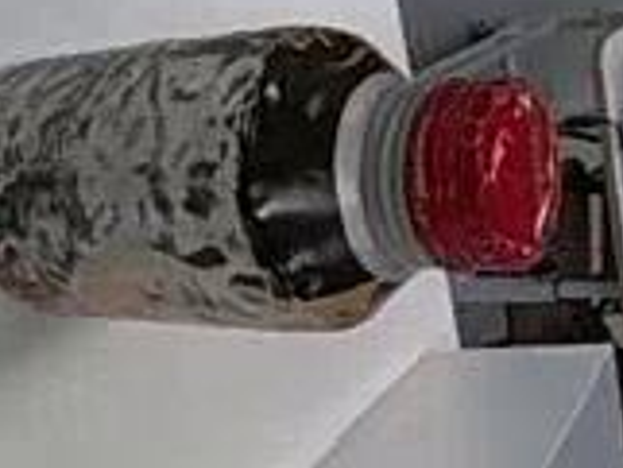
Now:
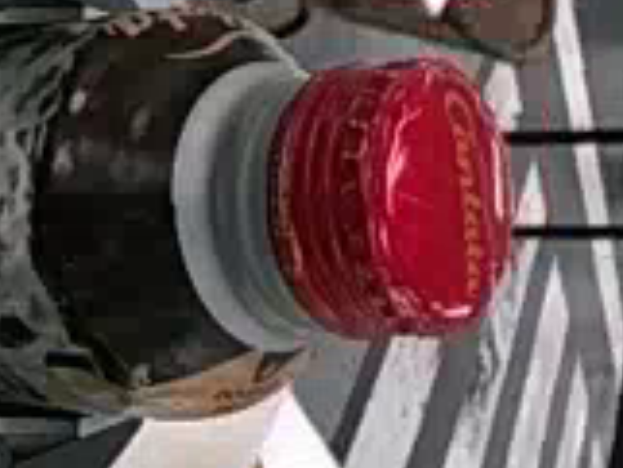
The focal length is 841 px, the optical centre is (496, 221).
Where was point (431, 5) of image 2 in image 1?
out of view
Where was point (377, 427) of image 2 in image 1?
out of view
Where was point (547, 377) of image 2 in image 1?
out of view
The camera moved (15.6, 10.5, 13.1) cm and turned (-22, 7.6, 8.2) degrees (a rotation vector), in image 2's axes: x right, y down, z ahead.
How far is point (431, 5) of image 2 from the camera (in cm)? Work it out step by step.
In image 1: out of view, so can't triangulate
Depth ≈ 114.4 cm
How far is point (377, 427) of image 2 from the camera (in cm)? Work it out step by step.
In image 1: out of view, so can't triangulate
Depth ≈ 273.4 cm
